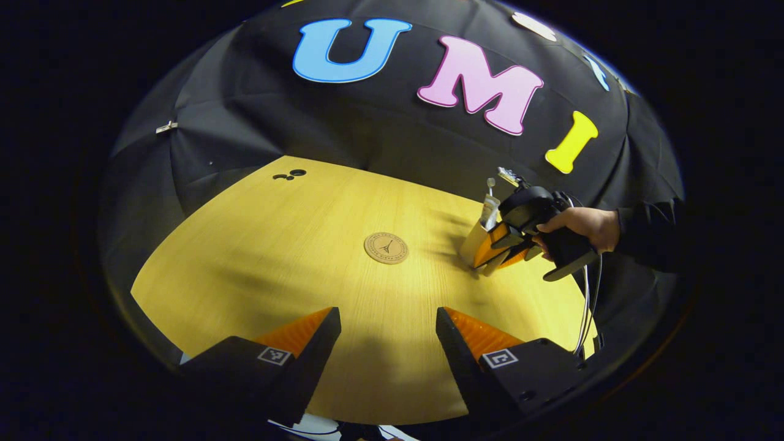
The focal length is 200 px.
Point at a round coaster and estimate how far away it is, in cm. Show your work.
Pixel: (385, 248)
Edges: (364, 242), (408, 253)
Size in the image = √((408 - 364)² + (253 - 242)²) = 45 px
Actual size ≈ 8.9 cm
Depth = focal length · actual size / size in the image = 200 · 8.9 / 45 = 39.6 cm
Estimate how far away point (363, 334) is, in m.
0.23
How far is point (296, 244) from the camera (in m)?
0.33
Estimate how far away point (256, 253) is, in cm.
27.9
